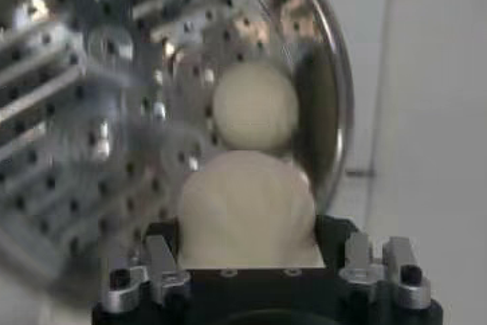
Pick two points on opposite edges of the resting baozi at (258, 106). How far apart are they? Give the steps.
True size: about 7.0 cm
Edges: (212, 106), (298, 106)
Size in pixels = 298 - 212 = 86 px
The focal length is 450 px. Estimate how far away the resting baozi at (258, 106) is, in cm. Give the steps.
Distance = focal length * true size / size in pixels = 450 * 7.0 / 86 = 36.6 cm
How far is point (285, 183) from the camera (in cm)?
22.5
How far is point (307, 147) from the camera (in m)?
0.350
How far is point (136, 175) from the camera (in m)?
0.347
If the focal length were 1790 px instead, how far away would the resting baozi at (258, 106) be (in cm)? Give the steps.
Distance = focal length * true size / size in pixels = 1790 * 7.0 / 86 = 145.7 cm
